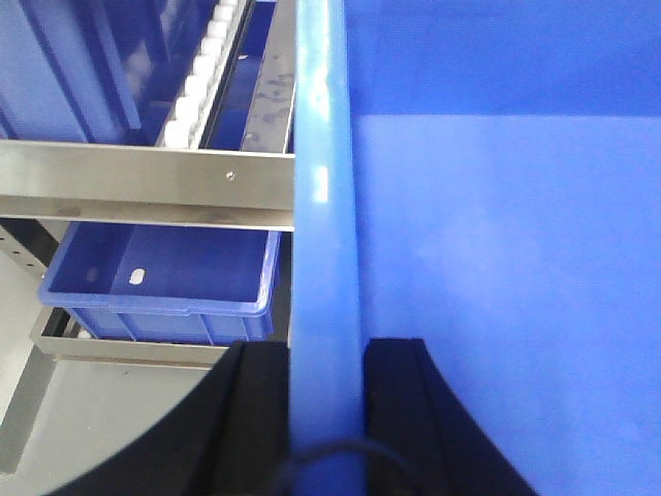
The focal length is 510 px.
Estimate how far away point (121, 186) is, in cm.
47.9
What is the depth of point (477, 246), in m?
0.294
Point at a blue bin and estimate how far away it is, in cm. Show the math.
Location: (200, 288)
Opposite edges: (44, 278), (272, 289)
Span in pixels = √((272 - 44)² + (289 - 278)²) = 228 px
Actual span ≈ 37.0 cm
Distance = focal length · actual span / span in pixels = 510 · 37.0 / 228 = 82.8 cm
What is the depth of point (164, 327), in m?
0.877
